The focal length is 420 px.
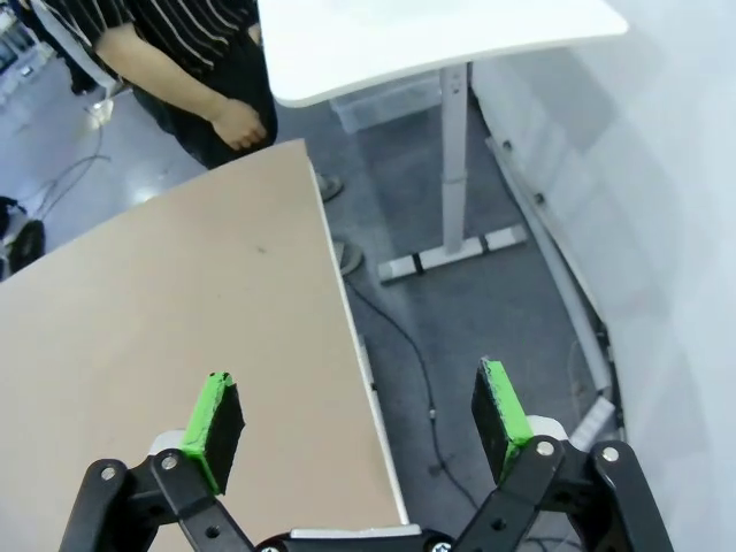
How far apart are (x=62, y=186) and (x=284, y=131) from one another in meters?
1.466

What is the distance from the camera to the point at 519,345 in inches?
47.42

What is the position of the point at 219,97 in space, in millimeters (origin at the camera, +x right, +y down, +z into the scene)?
(-280, -348, 696)

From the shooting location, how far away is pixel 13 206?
2019 millimetres

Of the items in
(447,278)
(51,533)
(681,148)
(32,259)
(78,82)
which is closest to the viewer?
(51,533)

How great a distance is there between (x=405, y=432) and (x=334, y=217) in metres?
0.785

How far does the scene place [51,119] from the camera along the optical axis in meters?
2.325

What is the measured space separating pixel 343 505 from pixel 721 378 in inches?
30.39

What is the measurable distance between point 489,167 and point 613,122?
67.3 centimetres

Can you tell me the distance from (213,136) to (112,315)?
1.617ft

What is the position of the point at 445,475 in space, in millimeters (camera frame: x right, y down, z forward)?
(222, 554, 1108)

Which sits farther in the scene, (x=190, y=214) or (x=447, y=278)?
(x=447, y=278)

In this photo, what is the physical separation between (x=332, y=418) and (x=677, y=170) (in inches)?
30.29

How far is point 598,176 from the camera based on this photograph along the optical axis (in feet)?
3.075

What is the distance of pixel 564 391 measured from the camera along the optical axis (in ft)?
3.686

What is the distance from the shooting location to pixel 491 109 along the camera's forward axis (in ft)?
4.873

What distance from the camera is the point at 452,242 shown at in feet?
4.105

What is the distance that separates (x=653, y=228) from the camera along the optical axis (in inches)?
30.23

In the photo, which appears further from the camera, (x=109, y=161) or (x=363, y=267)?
(x=109, y=161)

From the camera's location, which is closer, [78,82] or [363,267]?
[363,267]

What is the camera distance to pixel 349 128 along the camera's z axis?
1.661 meters

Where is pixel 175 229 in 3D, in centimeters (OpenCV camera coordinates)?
(-23.6, -6.6, 47.2)

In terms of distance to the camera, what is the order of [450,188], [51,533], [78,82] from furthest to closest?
[78,82]
[450,188]
[51,533]
